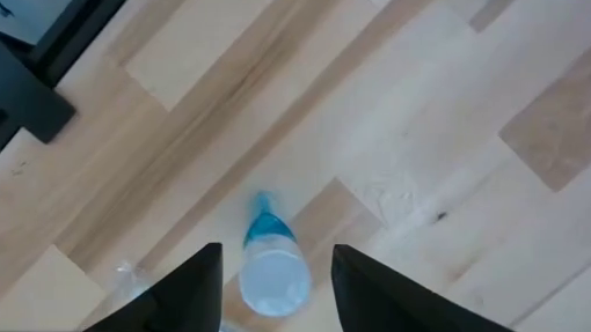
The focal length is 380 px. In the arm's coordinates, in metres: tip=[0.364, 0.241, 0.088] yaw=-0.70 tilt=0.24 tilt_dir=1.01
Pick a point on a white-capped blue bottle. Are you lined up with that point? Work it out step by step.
White-capped blue bottle: pixel (275, 275)
Spot straight below the gripper: (277, 252)
Offset right in the image ~ 0.000 m
Offset up in the image ~ -0.008 m
Image right, in the arm's axes = (cos(yaw), sin(yaw)) = (cos(-0.70), sin(-0.70)) = (0.765, -0.644)
Image up, in the arm's axes = (-sin(yaw), cos(yaw)) = (0.644, 0.765)
Move = offset right * image right + offset up * image up = 0.000 * (0.765, -0.644) + (-0.008) * (0.644, 0.765) = (-0.005, -0.006) m
Target = tip + move = (0.364, 0.241) + (-0.005, -0.006) = (0.359, 0.235) m
Distance to move = sqrt((-0.005)**2 + (-0.006)**2) = 0.008 m
Lined up (within 0.02 m)? 0.008 < 0.02, so yes
